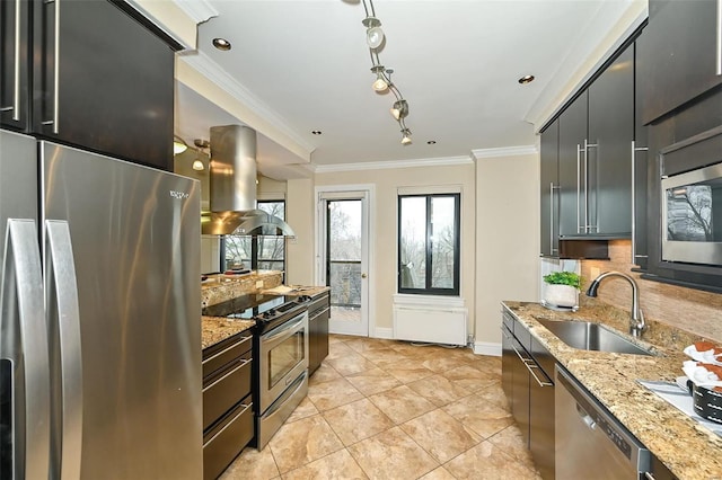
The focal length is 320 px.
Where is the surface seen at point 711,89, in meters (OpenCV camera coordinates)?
(1.11, -0.48, 1.00)

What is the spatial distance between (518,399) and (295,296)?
210 cm

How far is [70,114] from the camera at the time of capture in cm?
106

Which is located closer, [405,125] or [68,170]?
[68,170]

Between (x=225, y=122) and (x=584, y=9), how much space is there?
98.6 inches

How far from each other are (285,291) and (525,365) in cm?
240

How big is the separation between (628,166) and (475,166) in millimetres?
2876

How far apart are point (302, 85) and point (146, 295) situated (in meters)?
1.89

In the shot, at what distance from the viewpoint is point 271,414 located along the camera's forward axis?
2.38 metres

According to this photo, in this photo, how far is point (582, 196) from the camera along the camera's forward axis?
2.12 m

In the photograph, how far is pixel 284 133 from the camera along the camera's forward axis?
3285 mm

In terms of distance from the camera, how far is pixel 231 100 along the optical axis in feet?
8.05

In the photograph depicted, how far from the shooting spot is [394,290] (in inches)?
189

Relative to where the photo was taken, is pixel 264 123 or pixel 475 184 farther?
pixel 475 184

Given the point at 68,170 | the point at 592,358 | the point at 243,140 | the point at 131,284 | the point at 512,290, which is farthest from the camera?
the point at 512,290

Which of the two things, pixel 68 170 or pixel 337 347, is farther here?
pixel 337 347

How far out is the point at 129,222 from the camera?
1.06 meters

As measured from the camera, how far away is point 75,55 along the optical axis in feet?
3.53

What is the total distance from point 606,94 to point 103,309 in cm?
260

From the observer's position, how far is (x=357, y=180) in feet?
16.2

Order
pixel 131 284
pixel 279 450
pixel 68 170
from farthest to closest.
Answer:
pixel 279 450
pixel 131 284
pixel 68 170

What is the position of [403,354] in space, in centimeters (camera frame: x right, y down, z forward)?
(56, 152, 418)

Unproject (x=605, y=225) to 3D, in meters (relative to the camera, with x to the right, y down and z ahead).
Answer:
(1.44, -0.08, 1.86)
